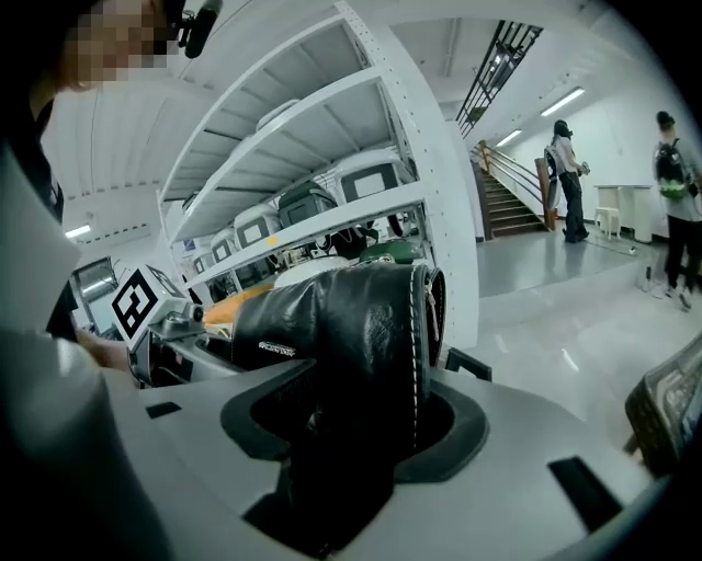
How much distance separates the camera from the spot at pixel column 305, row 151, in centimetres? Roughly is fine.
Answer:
The depth is 75 centimetres.
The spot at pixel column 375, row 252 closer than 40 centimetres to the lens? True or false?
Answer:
False
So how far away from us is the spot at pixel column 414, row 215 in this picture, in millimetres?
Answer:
Somewhere near 991 millimetres.
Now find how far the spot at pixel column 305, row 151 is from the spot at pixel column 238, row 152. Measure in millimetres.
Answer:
Roughly 359 millimetres in a straight line.
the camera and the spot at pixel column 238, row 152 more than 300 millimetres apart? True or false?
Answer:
True
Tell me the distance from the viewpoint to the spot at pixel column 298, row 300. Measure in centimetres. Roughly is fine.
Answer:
It's 11 centimetres away.
